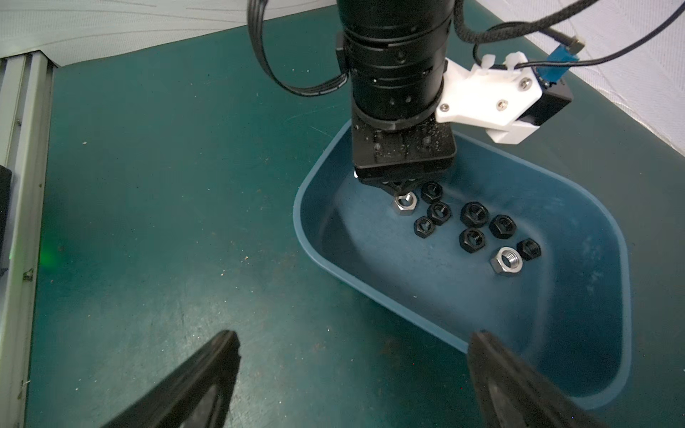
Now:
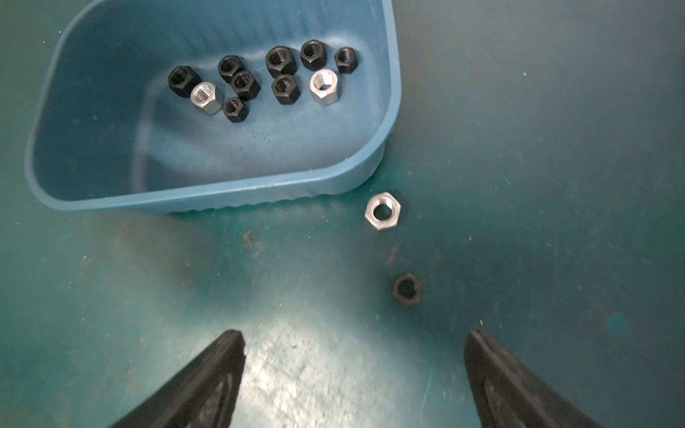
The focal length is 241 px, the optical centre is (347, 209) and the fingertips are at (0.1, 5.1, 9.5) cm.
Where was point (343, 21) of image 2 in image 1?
[539, 220]
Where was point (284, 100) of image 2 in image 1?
[467, 248]
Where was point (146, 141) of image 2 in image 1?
[341, 200]
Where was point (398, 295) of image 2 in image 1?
out of view
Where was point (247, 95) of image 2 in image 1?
[437, 222]
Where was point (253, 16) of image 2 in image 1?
[475, 174]
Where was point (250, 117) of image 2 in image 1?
[431, 240]
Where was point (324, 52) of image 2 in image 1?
[513, 232]
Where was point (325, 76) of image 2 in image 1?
[512, 256]
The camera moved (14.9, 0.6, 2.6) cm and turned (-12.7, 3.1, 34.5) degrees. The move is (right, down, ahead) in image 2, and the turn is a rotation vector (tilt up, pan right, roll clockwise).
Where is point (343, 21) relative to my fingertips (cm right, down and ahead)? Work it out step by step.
Match in image 1: (539, 220)
Lens distortion: small
Without the rotation = (539, 220) rotated by (12.7, -3.1, -34.5) degrees = (487, 59)
Parallax in x = 487 - 343 = 144 px
Pixels from centre = 487 - 347 = 140 px
Depth = (focal length · move right - pixels from centre · move ahead) / parallax = (241 · 14.9 - 140 · 2.6) / 144 = (3590.9 - 364) / 144 = 3226.9 / 144 = 22.4 cm
Right of the camera ≈ -0.5 cm
Down from the camera ≈ -16.4 cm
From the fingertips = (right, down, depth) - fingertips = (-0.5, -16.4, 22.4) - (0.1, 5.1, 9.5) = (-0.6, -21.5, 12.9) cm
Between the fingers? no
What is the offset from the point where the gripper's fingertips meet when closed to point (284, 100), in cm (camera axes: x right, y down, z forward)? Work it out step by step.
Match in image 1: (467, 248)
Lens distortion: small
Without the rotation = (467, 248) rotated by (12.7, -3.1, -34.5) degrees = (439, 126)
Parallax in x = 439 - 284 = 155 px
Pixels from centre = 439 - 347 = 92 px
Depth = (focal length · move right - pixels from centre · move ahead) / parallax = (241 · 14.9 - 92 · 2.6) / 155 = (3590.9 - 239.2) / 155 = 3351.7 / 155 = 21.6 cm
Right of the camera ≈ -5.7 cm
Down from the camera ≈ -9.1 cm
From the fingertips = (right, down, depth) - fingertips = (-5.7, -9.1, 21.6) - (0.1, 5.1, 9.5) = (-5.8, -14.2, 12.1) cm
Between the fingers? no
